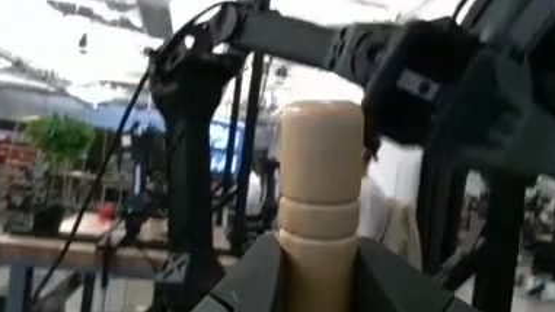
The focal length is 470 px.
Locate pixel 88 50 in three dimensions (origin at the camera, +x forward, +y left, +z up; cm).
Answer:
(436.6, 174.7, 96.8)

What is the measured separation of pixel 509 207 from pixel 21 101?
4.913 meters

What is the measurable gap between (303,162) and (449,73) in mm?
190

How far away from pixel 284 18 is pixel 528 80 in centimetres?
24.8

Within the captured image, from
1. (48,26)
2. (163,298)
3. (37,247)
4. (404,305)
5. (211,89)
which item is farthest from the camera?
(48,26)

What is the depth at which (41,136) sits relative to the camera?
1497mm

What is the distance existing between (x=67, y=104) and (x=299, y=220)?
499.4cm

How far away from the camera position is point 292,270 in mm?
95

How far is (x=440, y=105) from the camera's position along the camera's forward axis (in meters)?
0.252

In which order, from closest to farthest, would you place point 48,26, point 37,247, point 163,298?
point 163,298 < point 37,247 < point 48,26

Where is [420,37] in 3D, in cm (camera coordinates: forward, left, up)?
(25.3, -7.5, 6.2)

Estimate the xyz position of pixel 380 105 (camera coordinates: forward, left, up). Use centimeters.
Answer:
(26.3, -5.7, 2.7)

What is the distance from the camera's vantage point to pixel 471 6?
35.2 centimetres

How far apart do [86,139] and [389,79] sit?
1.421 metres

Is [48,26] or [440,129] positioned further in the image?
[48,26]

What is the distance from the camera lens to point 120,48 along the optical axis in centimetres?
436.2

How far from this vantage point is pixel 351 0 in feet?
12.108

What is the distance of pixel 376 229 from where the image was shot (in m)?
1.871

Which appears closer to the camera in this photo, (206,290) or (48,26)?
(206,290)

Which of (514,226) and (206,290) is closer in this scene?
(206,290)

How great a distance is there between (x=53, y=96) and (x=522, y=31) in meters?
4.951

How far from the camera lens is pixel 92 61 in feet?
14.654

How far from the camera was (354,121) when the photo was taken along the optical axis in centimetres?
9.2
